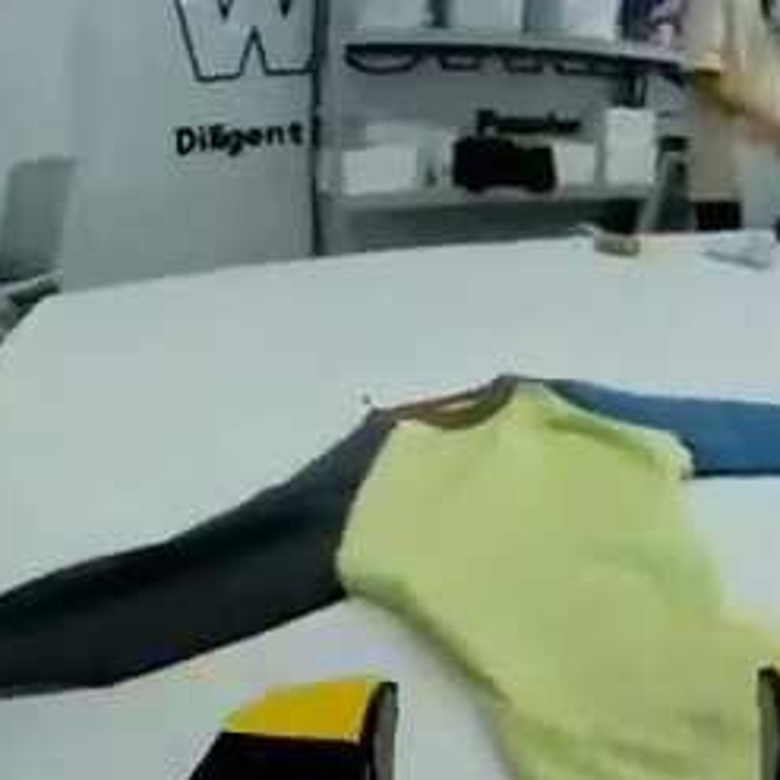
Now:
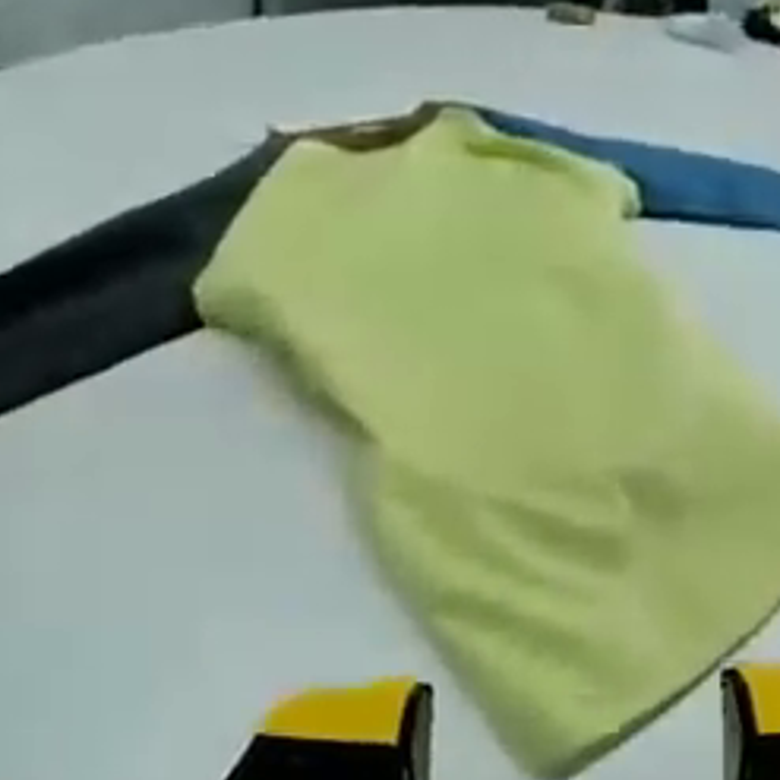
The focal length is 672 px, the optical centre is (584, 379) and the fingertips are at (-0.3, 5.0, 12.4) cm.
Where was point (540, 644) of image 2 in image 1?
out of view
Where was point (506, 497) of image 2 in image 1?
[604, 736]
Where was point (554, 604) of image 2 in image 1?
out of view
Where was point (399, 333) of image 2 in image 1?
[513, 608]
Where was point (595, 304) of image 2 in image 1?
[661, 571]
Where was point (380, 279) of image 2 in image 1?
[492, 560]
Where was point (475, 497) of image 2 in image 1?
[580, 737]
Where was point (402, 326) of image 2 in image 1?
[515, 603]
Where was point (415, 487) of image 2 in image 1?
[537, 733]
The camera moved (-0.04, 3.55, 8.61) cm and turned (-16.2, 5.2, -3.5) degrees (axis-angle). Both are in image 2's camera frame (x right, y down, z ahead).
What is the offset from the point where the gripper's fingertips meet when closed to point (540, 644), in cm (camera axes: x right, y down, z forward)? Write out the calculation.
Match in image 1: out of view, so can't triangulate
Estimated depth ≈ 16.9 cm
Right of the camera ≈ -1.1 cm
Down from the camera ≈ 7.1 cm
Offset = (right, down, depth) - fingertips = (-1.1, 7.1, 16.9) - (-0.3, 5.0, 12.4) = (-0.8, 2.1, 4.5) cm
Would closing now pinch that exact spot? no
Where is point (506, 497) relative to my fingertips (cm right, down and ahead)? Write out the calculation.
Match in image 1: (604, 736)
Lens distortion: large, but it mostly cancels out here
With the camera's turn undone = (604, 736) rotated by (16.2, -5.2, 3.5) degrees = (529, 518)
Disparity in x = 529 - 506 = 23 px
Pixels from centre = 529 - 584 = -55 px
Depth = (focal length · move right - pixels from centre · move ahead) / disparity = (672 · (-0.04) - (-55) · 8.61) / 23 = (-26.88 - (-473.55)) / 23 = 446.67 / 23 = 19.4 cm
Right of the camera = (x - centre x) · depth / focal length = (506 - 584) · 19.4 / 672 = -2.3 cm
Down from the camera = (y - centre y) · depth / focal length = (497 - 379) · 19.4 / 672 = 3.4 cm
Offset = (right, down, depth) - fingertips = (-2.3, 3.4, 19.4) - (-0.3, 5.0, 12.4) = (-2.0, -1.6, 7.0) cm
Would closing now pinch that exact spot? no
